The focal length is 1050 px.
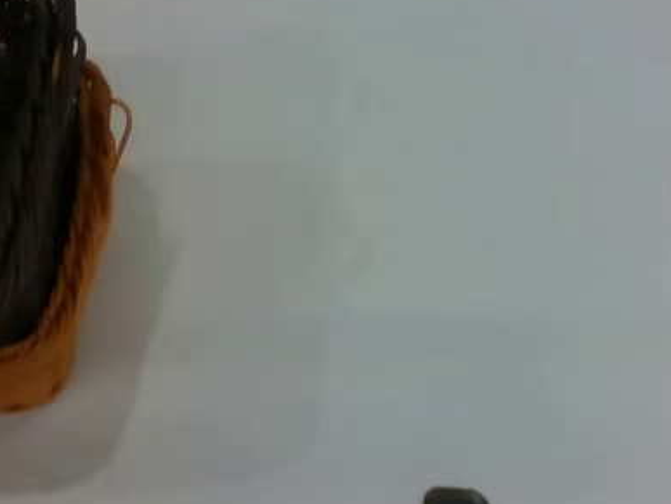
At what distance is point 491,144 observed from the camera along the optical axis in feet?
1.973

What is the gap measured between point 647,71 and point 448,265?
18.3 centimetres

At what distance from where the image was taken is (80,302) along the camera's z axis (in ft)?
1.569

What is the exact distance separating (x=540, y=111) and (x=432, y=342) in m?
0.166

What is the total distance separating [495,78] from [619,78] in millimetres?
73

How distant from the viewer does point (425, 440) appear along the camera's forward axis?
50.2 cm

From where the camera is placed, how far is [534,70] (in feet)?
2.072

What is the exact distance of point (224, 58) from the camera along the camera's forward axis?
64.7cm

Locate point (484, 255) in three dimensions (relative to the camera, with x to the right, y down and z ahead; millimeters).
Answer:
(79, 2, 559)

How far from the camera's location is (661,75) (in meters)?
0.625

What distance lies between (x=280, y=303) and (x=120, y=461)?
0.370ft

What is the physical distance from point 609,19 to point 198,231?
0.286m

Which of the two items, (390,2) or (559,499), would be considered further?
(390,2)

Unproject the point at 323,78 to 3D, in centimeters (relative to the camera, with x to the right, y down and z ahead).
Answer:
(-0.7, -10.4, 63.4)

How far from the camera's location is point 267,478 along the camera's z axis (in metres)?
0.495

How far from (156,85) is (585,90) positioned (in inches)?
9.99

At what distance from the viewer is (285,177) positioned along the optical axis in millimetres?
593

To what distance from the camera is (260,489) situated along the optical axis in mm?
492

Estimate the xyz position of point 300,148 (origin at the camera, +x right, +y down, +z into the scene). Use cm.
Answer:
(-2.0, -6.0, 60.5)
